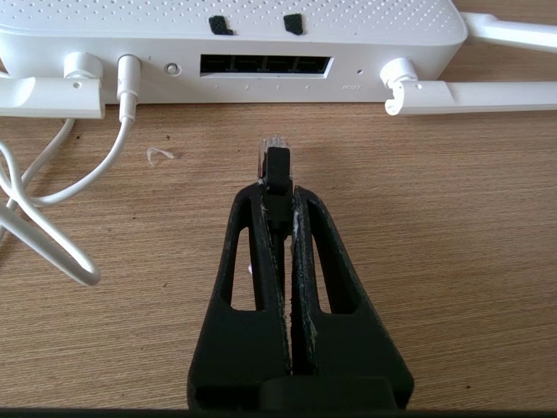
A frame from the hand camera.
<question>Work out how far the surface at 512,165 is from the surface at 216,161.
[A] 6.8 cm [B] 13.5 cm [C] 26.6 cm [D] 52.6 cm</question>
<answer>[B]</answer>
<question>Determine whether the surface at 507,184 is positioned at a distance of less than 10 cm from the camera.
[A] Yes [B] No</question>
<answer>[B]</answer>
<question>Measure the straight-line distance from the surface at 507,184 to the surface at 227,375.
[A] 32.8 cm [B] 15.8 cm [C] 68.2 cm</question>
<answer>[B]</answer>
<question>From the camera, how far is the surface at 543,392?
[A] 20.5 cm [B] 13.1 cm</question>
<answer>[B]</answer>
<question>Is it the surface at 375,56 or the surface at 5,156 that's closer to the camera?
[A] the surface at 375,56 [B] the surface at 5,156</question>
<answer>[B]</answer>
